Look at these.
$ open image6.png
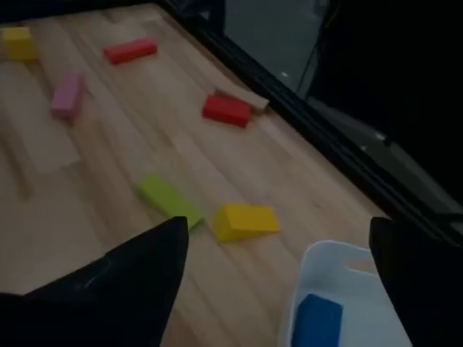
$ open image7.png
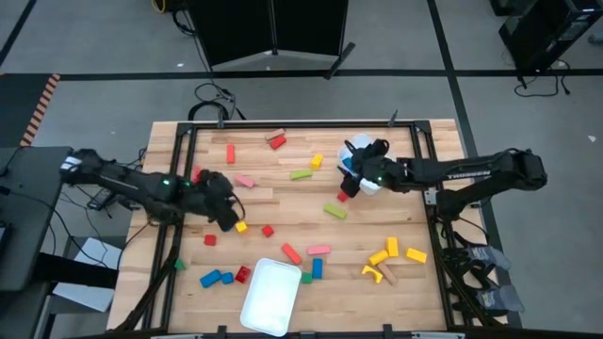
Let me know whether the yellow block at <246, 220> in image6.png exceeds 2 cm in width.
Yes.
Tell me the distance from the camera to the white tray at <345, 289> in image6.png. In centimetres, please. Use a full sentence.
From the lens, the white tray at <345, 289> in image6.png is about 28.3 cm away.
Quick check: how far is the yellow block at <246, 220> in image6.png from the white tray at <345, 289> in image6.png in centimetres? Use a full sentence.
The yellow block at <246, 220> in image6.png and the white tray at <345, 289> in image6.png sit about 11.1 cm from each other.
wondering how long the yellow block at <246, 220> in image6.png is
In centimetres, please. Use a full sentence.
Measured end to end, the yellow block at <246, 220> in image6.png is approximately 6.5 cm.
